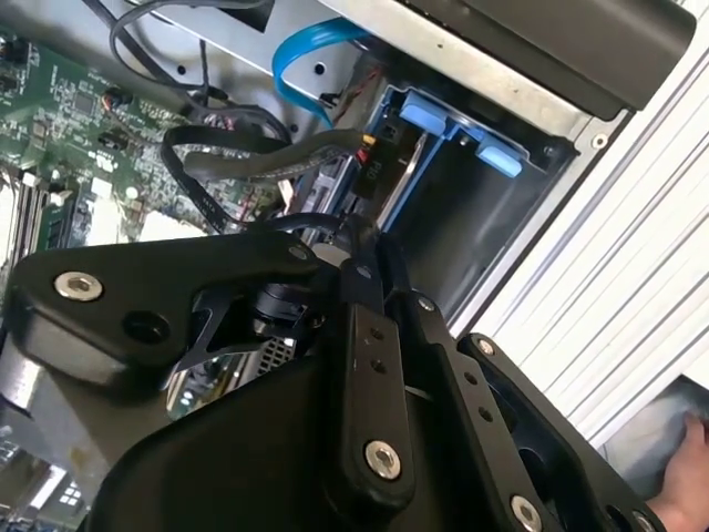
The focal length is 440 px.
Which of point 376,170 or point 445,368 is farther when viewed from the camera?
point 376,170

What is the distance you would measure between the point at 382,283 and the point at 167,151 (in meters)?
0.224

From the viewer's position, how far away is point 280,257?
10.6 cm

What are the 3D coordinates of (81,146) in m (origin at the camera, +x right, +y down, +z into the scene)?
(-0.190, -0.082, 0.304)

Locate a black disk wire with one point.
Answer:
[290, 222]

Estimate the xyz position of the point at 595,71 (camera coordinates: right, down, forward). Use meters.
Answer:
(0.075, -0.059, 0.134)

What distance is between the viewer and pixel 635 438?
0.614m

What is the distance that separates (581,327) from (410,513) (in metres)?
0.357

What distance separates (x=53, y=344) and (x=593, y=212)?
347 millimetres

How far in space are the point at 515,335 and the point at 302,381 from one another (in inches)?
13.11

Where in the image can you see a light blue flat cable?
(284, 64)

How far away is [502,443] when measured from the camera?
78 mm

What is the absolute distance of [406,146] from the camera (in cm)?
16.4

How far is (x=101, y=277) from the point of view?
0.249ft

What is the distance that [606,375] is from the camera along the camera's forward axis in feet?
1.288

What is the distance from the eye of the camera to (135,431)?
6.6 centimetres

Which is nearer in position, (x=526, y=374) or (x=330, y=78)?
(x=330, y=78)

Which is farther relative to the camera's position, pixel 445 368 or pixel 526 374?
pixel 526 374

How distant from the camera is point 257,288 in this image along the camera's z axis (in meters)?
0.102
